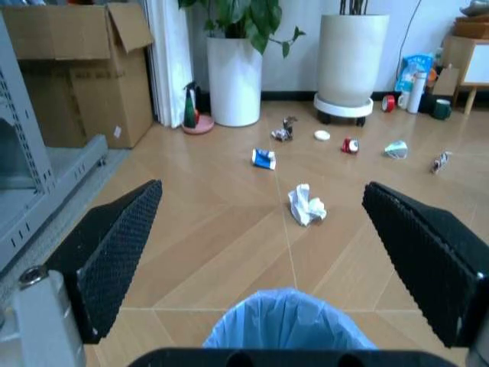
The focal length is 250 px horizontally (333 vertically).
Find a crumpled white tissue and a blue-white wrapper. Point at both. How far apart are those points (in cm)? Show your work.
Crumpled white tissue: pixel (306, 205), depth ≈ 92.4 cm
Blue-white wrapper: pixel (263, 158), depth ≈ 121.9 cm
Offset in the image plane ≈ 20.2 cm
Depth offset = 121.9 - 92.4 = 29.5 cm
Total distance = √(offset in the image plane² + depth offset²) = √(20.2² + 29.5²) = 35.8 cm
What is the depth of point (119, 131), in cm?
135.7
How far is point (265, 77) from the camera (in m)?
2.01
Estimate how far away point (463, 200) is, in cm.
102.7
